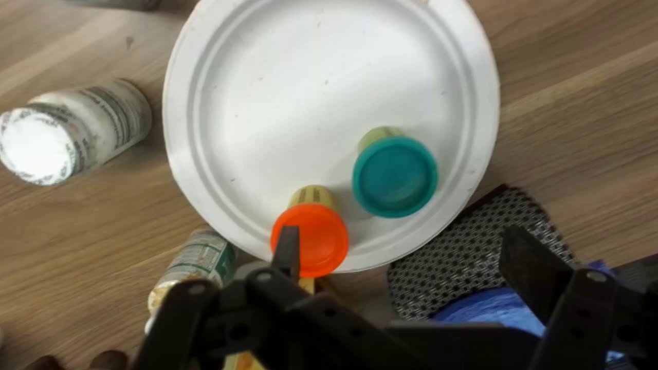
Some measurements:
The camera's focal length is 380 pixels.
Input: Any idea how far the surface at column 618, row 261 is from the white plate @ column 318, row 93? Answer in a sentence.
Output: The direct distance between the surface at column 618, row 261 and the white plate @ column 318, row 93 works out to 11.2 inches.
Input: Camera distance of the surface at column 528, row 183? Answer in a sentence.
Output: The camera sees the surface at column 528, row 183 at a depth of 11.2 inches.
Input: How far away from the viewer does the white plate @ column 318, row 93 sit? Answer in a sentence.
Output: In camera coordinates, the white plate @ column 318, row 93 has a depth of 10.0 inches.
Input: Distance of the surface at column 168, row 236 from the lens? Answer in a sentence.
Output: The distance from the camera to the surface at column 168, row 236 is 12.0 inches.
